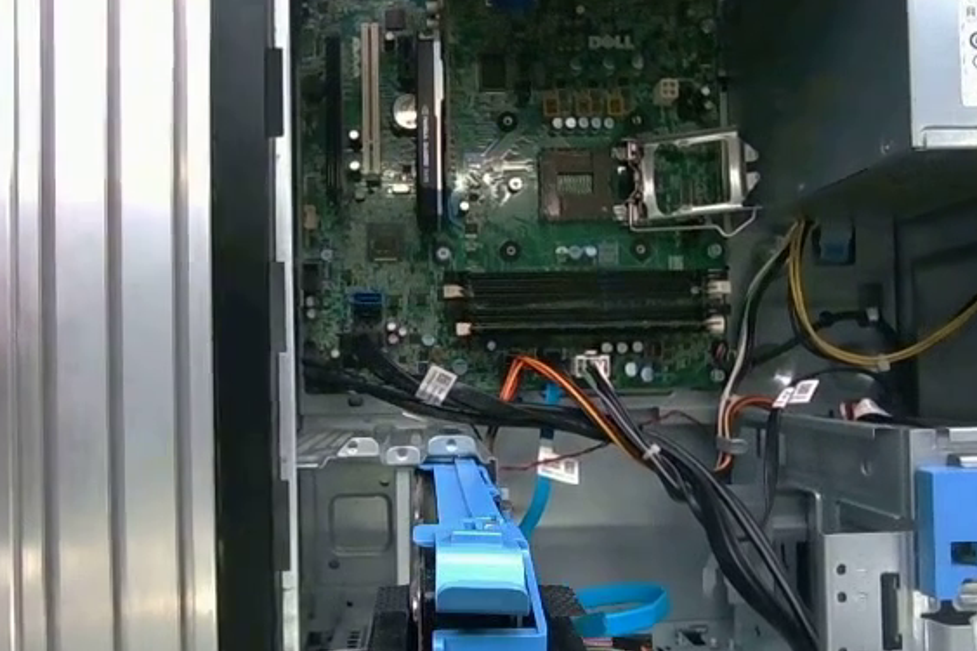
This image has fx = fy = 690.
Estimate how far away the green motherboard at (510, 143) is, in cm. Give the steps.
Physical size ≈ 20.4 cm
Opposite edges: (508, 357), (512, 8)
Size in the image = sqrt((512 - 508)^2 + (357 - 8)^2) = 349 px
Distance from the camera = focal length * physical size / size in the image = 690 * 20.4 / 349 = 40.3 cm
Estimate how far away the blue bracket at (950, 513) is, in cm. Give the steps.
Physical size ≈ 4.7 cm
Opposite edges: (950, 467), (950, 599)
Size in the image = 599 - 467 = 132 px
Distance from the camera = focal length * physical size / size in the image = 690 * 4.7 / 132 = 24.6 cm
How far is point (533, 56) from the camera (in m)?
0.399
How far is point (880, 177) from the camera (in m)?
0.299
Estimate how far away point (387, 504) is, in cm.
40.7
